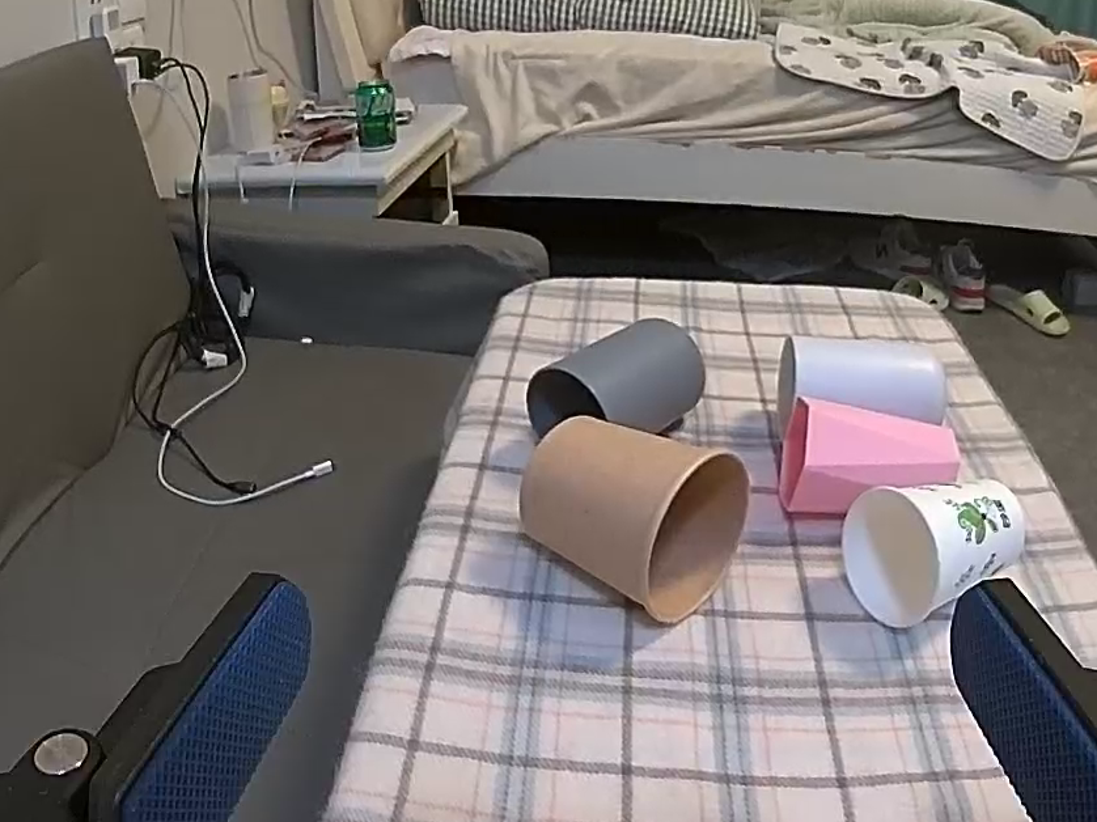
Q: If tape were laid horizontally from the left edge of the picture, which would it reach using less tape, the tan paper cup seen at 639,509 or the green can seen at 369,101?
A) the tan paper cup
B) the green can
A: B
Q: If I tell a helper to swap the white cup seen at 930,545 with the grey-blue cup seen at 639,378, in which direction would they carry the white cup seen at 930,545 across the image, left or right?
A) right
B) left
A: B
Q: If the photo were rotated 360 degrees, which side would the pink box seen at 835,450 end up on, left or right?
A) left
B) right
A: B
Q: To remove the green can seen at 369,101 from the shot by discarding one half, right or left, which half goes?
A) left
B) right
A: A
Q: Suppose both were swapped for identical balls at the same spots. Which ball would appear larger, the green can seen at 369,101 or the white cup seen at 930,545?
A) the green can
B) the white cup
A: B
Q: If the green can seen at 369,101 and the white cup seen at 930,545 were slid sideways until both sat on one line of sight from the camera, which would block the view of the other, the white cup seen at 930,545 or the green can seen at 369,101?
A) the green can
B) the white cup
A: B
